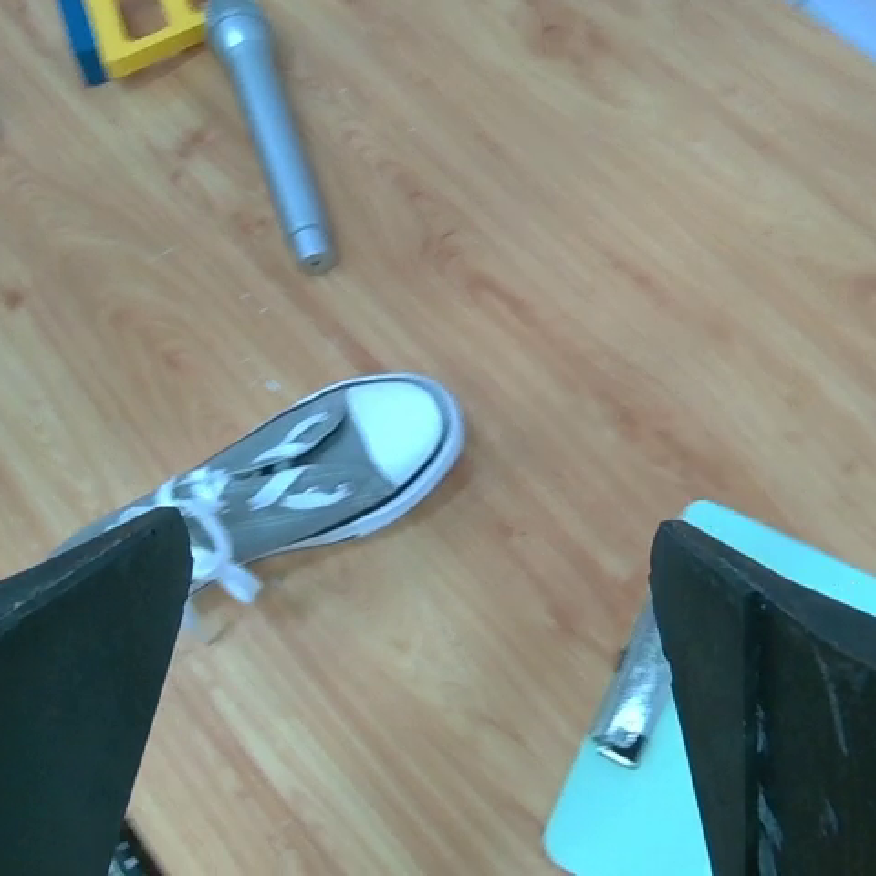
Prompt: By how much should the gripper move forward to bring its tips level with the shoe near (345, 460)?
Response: 18.5 centimeters from the fingertips.

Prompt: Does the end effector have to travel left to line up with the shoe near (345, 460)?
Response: yes

